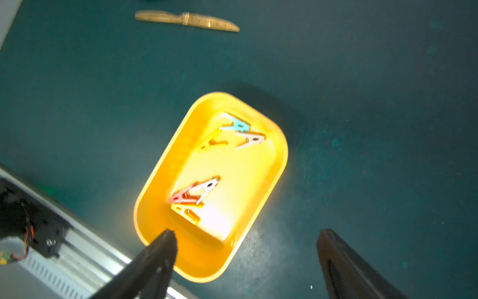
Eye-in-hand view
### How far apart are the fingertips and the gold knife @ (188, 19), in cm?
41

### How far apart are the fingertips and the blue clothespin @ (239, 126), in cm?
24

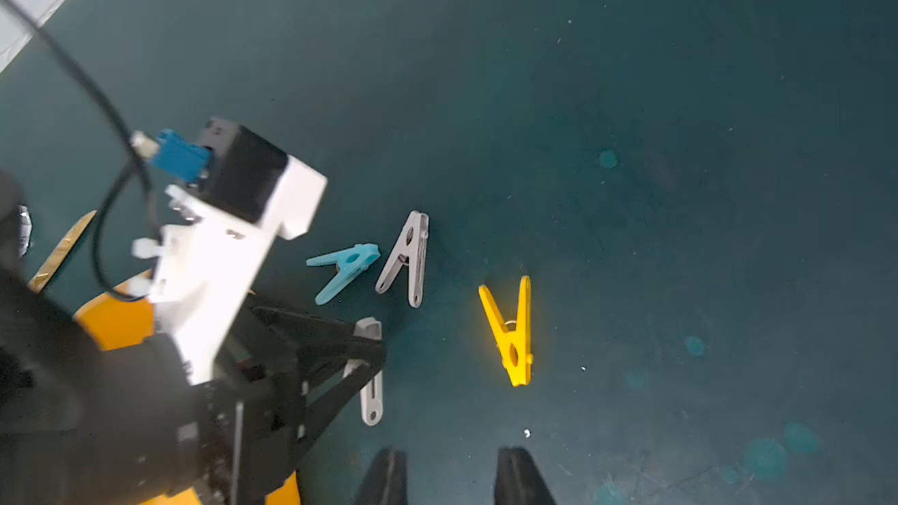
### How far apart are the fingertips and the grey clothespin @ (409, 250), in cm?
21

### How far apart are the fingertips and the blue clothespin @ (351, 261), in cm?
24

